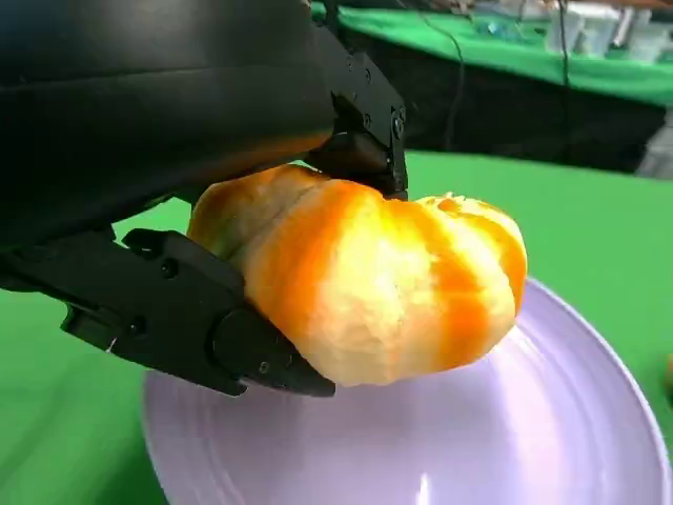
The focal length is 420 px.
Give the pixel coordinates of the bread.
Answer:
(388, 284)

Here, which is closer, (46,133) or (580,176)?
(46,133)

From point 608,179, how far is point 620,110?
0.385m

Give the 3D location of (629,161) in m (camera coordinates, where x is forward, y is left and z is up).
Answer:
(0.768, -0.539, 0.175)

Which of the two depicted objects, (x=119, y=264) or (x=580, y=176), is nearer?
(x=119, y=264)

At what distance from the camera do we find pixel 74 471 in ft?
0.479

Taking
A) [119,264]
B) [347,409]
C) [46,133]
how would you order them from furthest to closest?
[347,409]
[119,264]
[46,133]

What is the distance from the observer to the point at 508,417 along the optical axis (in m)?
0.175

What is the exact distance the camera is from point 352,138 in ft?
0.397

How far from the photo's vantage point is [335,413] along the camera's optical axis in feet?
0.555

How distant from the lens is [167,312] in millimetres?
85

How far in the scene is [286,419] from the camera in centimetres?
16.5

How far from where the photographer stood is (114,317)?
78 millimetres

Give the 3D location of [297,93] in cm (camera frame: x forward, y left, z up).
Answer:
(7.9, 0.9, 3.1)

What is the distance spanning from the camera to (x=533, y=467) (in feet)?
0.515

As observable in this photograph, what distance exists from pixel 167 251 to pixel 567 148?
0.843 m

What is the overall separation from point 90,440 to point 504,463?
15.8 centimetres

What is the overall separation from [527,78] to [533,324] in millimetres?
647
